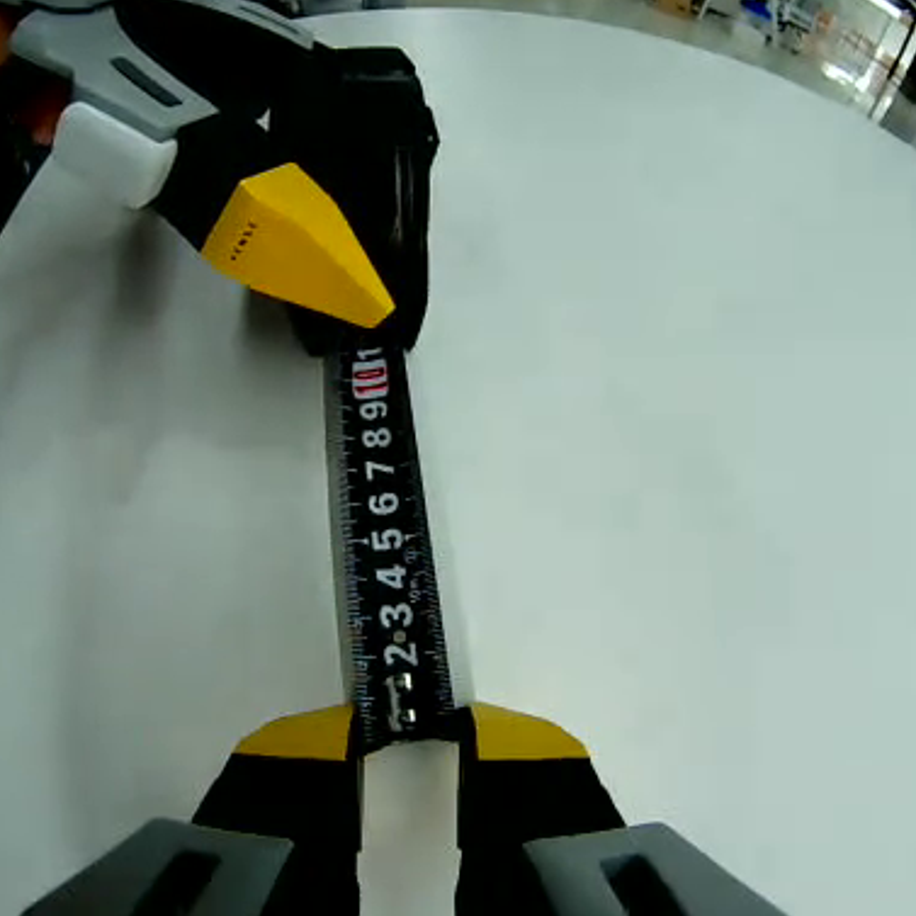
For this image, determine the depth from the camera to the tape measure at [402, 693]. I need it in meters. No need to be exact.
Roughly 0.11 meters
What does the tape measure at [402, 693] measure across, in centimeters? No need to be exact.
Roughly 2 centimeters
